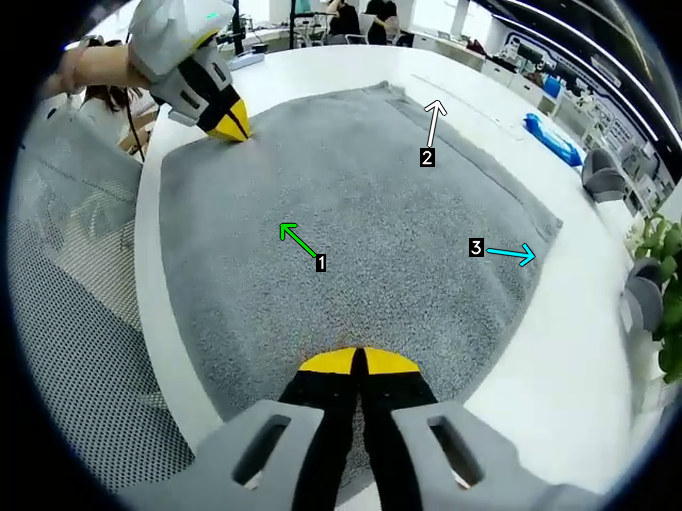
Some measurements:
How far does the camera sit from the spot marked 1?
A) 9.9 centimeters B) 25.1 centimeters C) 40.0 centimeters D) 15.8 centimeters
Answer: D) 15.8 centimeters
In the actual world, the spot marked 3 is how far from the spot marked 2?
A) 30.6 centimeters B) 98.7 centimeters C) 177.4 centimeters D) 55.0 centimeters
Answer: A) 30.6 centimeters
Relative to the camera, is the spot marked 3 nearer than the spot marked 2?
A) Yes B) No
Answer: A) Yes
